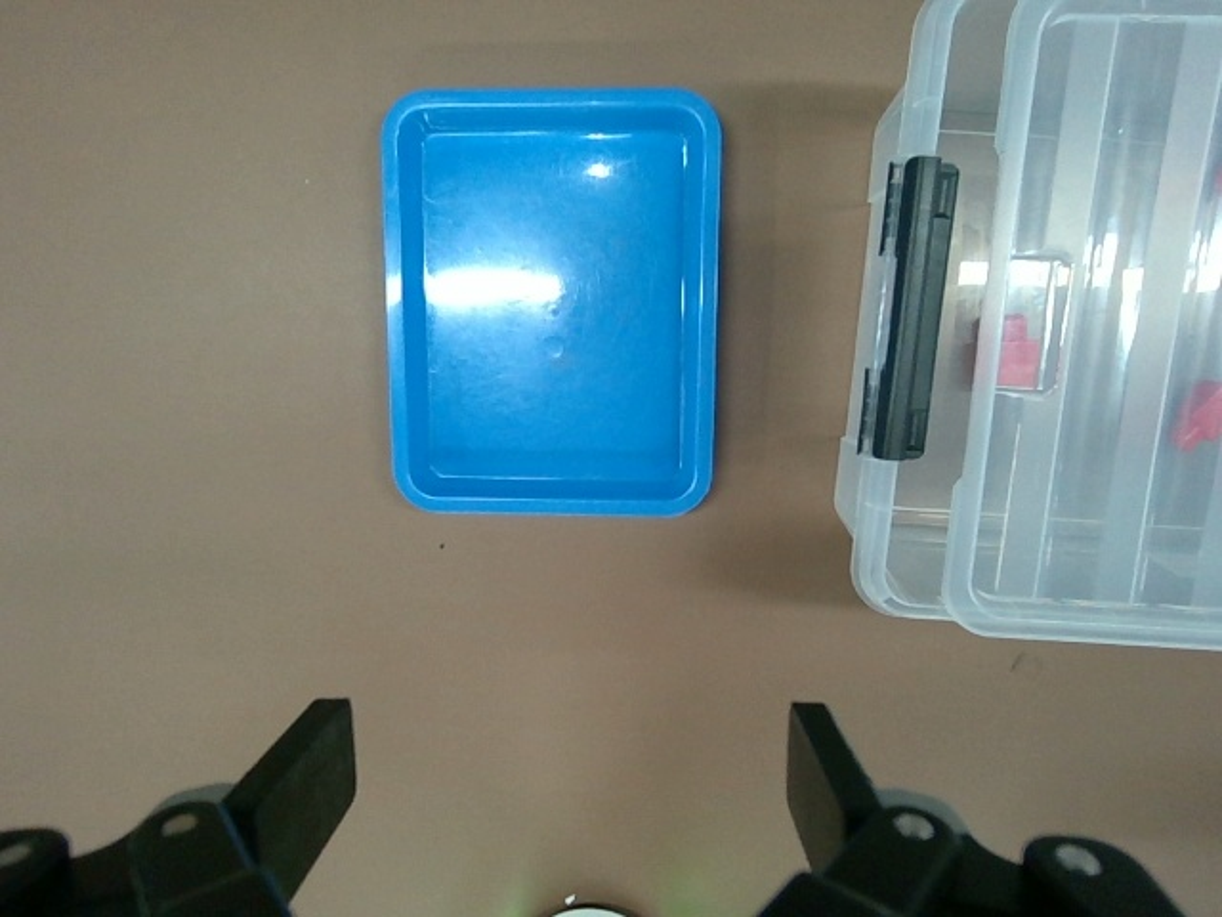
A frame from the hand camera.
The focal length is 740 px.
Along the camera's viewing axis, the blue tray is 60cm out.
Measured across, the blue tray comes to 26cm.
